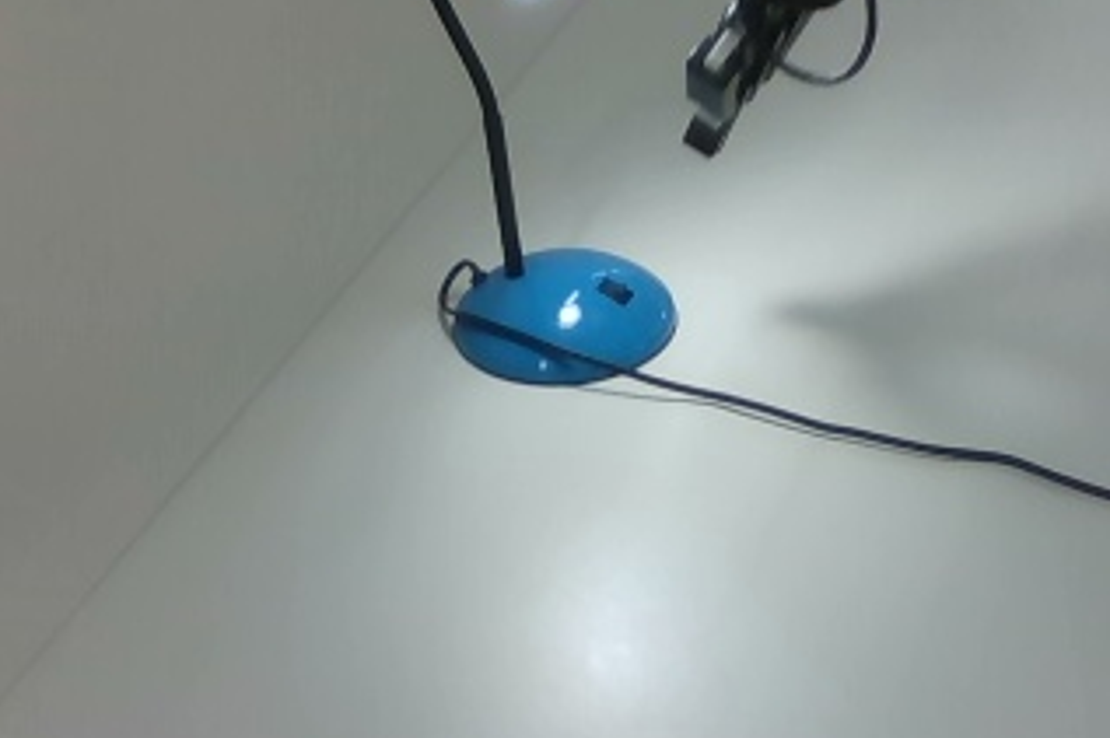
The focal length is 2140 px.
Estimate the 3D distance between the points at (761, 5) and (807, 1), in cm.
2.4
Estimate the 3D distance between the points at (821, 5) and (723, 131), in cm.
11.5
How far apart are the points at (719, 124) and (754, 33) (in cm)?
8.7
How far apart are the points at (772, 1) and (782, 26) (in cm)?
3.0
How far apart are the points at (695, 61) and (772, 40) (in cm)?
4.9
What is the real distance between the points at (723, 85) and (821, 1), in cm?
6.9
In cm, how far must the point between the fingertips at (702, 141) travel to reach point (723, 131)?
2.3
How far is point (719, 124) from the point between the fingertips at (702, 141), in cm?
2.8
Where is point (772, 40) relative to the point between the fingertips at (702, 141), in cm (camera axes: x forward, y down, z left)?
-8.3, -4.4, -3.3
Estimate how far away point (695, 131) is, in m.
1.25
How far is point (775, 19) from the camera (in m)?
1.18
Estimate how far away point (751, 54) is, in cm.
118.3
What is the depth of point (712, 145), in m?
1.25
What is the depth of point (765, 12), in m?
1.16
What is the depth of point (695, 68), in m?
1.17
